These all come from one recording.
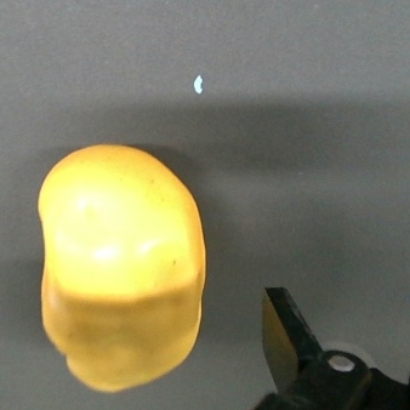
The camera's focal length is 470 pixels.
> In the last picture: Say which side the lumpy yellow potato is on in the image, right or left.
left
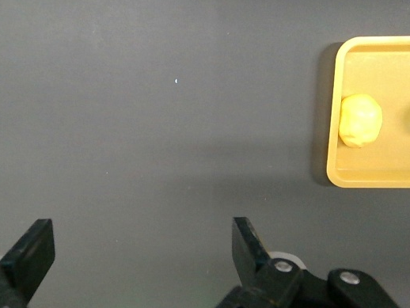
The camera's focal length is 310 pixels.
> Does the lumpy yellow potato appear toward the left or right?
right
